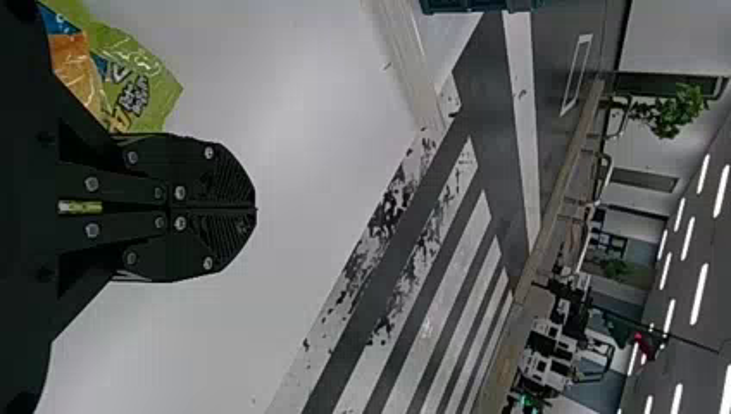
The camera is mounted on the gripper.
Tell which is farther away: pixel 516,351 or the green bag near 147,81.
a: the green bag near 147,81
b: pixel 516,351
b
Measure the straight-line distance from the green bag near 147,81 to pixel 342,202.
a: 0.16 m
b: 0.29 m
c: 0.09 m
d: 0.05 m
b
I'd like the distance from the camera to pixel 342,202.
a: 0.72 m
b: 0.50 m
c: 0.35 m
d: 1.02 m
b
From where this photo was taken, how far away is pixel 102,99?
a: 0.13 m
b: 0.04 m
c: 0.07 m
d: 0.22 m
d
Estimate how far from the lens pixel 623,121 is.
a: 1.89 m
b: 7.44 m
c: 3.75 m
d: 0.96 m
b
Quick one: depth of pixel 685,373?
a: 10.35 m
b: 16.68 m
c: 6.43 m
c
